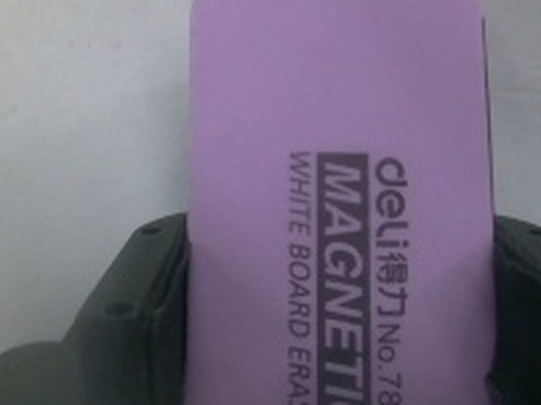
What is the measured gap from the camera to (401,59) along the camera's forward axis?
0.09 m

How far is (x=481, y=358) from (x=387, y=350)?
0.01m

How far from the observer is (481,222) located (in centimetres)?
8.7

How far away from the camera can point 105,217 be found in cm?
13.0

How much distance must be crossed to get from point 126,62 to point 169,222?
0.06 meters

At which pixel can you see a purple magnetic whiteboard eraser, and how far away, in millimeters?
(339,262), 86 millimeters

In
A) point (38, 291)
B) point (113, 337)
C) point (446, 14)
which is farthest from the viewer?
point (38, 291)

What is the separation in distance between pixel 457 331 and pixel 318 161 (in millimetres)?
33

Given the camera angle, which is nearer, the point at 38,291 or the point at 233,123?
the point at 233,123

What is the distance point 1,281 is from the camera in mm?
127

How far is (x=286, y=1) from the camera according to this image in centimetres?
9.1

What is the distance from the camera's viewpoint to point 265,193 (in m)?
0.09

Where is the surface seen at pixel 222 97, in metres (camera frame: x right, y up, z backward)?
(-0.007, 0.016, -0.090)

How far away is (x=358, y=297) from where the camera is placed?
0.281 ft

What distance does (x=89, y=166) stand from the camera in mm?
132

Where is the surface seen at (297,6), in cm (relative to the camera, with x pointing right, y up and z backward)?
(0.4, 3.0, -9.1)

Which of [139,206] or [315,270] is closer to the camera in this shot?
[315,270]
